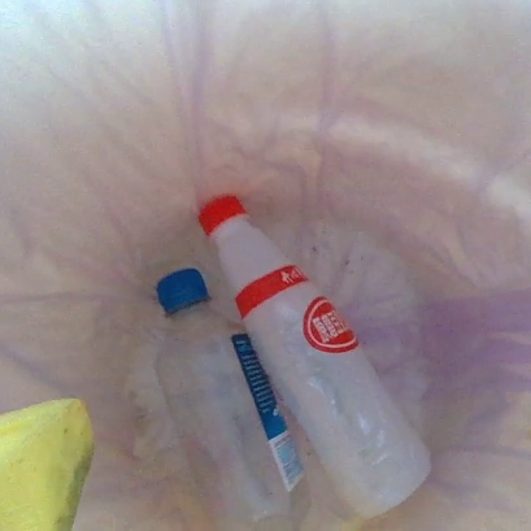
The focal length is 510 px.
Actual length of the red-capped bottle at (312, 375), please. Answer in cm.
Around 20.8 cm
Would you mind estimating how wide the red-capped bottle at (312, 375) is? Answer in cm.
Around 5.3 cm
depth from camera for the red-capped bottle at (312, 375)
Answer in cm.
Around 29.2 cm
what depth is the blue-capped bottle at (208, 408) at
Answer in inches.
Around 11.9 in
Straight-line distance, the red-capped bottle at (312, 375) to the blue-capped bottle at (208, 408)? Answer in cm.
Around 6.7 cm
